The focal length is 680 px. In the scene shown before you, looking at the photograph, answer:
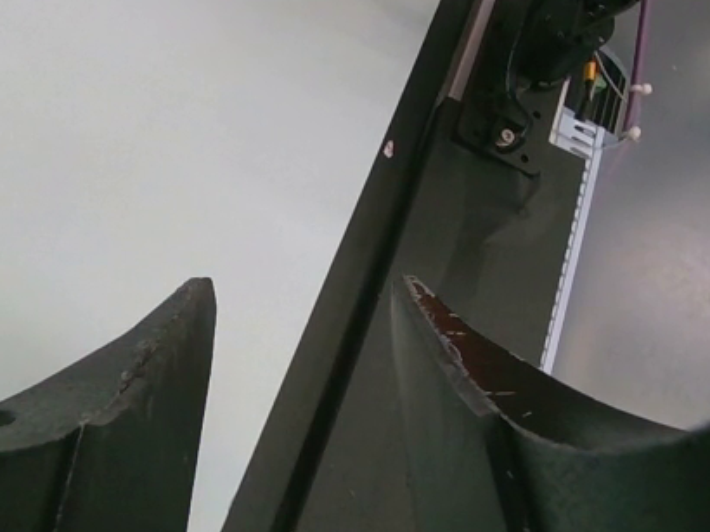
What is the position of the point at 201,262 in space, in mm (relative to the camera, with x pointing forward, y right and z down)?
(402, -91, -3)

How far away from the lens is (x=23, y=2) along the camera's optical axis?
15.80 inches

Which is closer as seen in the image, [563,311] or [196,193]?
[196,193]

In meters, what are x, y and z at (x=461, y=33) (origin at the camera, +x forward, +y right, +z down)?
(0.528, 0.083, -0.183)

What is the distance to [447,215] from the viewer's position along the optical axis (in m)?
0.469

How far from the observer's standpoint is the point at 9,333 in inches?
13.96

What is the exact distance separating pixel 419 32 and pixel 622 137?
181mm

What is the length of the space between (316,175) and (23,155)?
0.589ft

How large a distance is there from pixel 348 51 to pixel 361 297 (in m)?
0.179

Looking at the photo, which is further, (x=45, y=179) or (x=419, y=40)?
(x=419, y=40)

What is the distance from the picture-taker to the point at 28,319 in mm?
360

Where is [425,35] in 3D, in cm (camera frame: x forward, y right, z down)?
(50.8, 5.3, -17.6)

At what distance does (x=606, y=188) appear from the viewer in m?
0.523

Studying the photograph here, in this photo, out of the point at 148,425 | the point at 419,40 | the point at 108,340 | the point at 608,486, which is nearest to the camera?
the point at 608,486

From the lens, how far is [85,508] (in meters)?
0.067

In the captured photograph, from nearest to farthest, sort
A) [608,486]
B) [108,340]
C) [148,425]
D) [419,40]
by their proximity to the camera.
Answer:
[608,486]
[148,425]
[108,340]
[419,40]

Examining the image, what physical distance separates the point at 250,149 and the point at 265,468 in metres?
0.194

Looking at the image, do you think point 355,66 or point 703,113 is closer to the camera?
point 355,66

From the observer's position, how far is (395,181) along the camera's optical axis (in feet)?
1.549

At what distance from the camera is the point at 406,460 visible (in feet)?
1.357

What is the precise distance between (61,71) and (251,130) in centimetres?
12.3

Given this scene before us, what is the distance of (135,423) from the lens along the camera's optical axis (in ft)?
0.281

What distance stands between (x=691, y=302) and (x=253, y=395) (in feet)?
1.096
